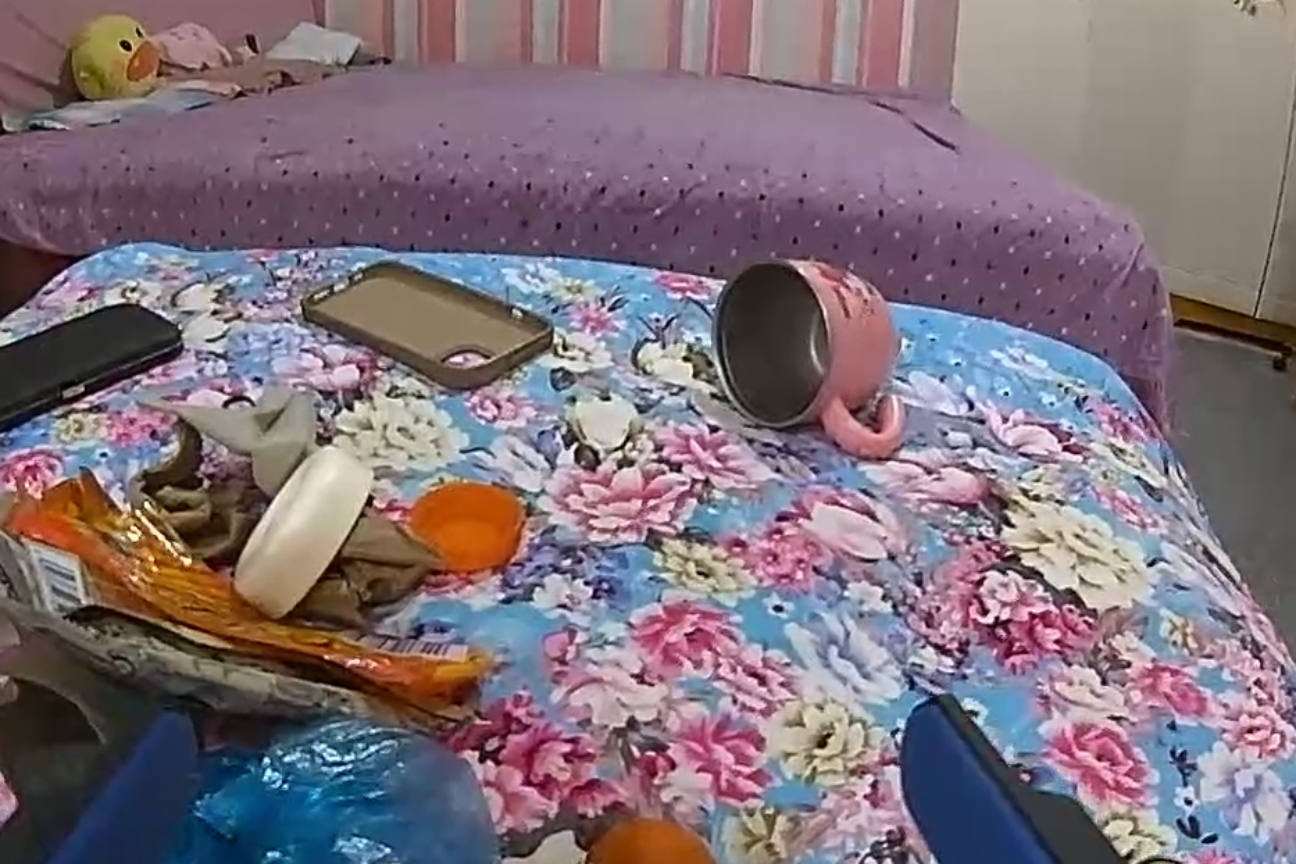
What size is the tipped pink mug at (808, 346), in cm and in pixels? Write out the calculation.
Actual size ≈ 7.5 cm
Endpoints: (808, 260), (808, 427)
Size in the image = 427 − 260 = 167 px
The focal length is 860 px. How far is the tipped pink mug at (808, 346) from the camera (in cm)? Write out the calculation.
Distance from the camera = focal length × actual size ÷ size in the image = 860 × 7.5 ÷ 167 = 38.6 cm
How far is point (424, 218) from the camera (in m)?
1.082
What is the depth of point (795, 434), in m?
0.382
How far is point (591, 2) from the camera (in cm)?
264.3
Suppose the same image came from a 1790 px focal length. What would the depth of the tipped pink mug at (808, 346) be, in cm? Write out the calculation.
Distance from the camera = focal length × actual size ÷ size in the image = 1790 × 7.5 ÷ 167 = 80.4 cm
